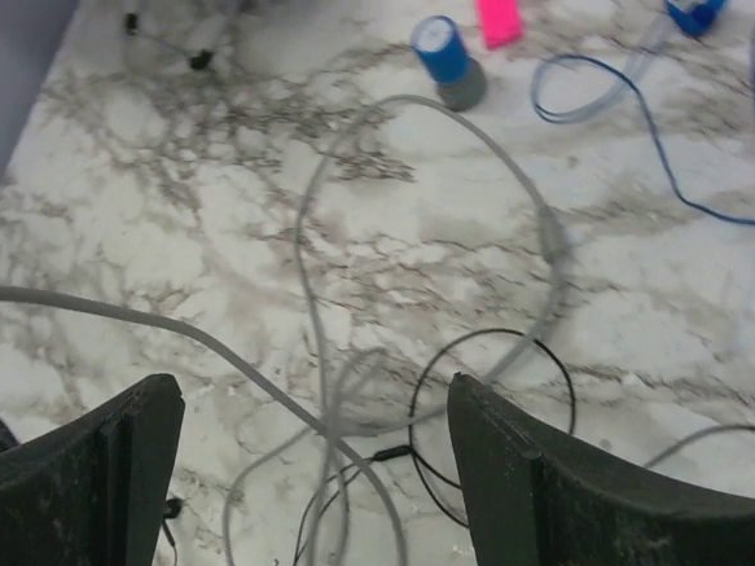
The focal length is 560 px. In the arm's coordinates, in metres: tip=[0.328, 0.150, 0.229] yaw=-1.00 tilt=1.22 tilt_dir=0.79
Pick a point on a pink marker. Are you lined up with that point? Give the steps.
Pink marker: pixel (509, 31)
Where the gripper would land if it went straight down: (511, 434)
Gap right in the picture: about 0.028 m
Gap up in the picture: about 0.262 m
Picture right, in the arm's axes = (cos(yaw), sin(yaw)) = (cos(-1.00), sin(-1.00)) = (0.540, -0.841)
Picture up, in the arm's axes = (-sin(yaw), cos(yaw)) = (0.841, 0.540)
Move = gap right * picture right + gap up * picture up = 0.028 * (0.540, -0.841) + 0.262 * (0.841, 0.540) = (0.235, 0.118) m
New position = tip + move = (0.328, 0.150) + (0.235, 0.118) = (0.563, 0.268) m
Distance to move = sqrt(0.235^2 + 0.118^2) = 0.263 m
Lined up (within 0.02 m)? 0.263 >= 0.02, so no
